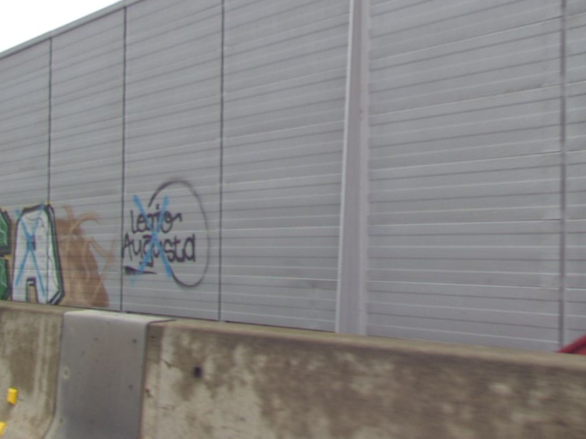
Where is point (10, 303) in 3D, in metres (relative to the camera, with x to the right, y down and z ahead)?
(-4.44, 1.30, 11.44)

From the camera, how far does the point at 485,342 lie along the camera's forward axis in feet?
18.2

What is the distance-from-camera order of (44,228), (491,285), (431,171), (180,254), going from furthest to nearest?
(44,228), (180,254), (431,171), (491,285)

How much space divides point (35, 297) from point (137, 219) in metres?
2.81

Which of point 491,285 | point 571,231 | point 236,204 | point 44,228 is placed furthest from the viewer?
point 44,228

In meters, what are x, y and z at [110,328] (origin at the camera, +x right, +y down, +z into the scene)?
(-2.42, 1.42, 9.61)

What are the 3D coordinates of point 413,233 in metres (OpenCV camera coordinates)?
(1.06, 0.12, 6.16)

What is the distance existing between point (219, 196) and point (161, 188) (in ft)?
3.50

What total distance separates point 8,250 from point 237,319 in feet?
19.5

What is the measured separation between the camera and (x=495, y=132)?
5643 millimetres

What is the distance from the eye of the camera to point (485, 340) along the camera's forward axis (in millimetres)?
5553

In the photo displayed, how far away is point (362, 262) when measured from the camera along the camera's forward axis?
21.6 ft

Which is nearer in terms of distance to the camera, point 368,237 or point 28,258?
point 368,237

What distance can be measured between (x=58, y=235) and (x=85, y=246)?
74cm

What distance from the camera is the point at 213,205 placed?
26.5 feet

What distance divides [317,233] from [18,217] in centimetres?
642

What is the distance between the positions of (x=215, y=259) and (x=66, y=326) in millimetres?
3513

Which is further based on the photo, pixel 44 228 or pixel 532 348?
pixel 44 228

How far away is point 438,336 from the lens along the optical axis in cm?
589

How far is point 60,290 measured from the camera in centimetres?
1048

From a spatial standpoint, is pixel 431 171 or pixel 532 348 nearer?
pixel 532 348

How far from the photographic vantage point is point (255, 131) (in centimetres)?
763

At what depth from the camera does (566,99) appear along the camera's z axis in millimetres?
5253
